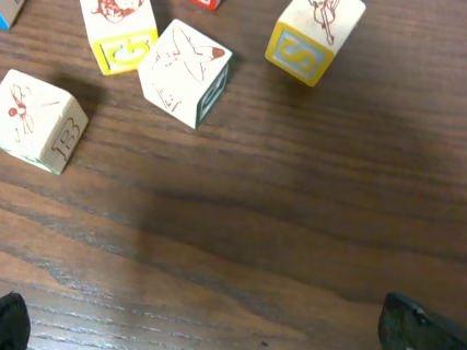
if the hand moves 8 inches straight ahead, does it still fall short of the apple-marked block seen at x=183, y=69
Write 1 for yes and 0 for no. 0
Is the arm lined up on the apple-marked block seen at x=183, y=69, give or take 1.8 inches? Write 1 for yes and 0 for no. 0
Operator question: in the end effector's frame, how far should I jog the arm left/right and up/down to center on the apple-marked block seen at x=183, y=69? 0.3 inches to the left, 2.3 inches up
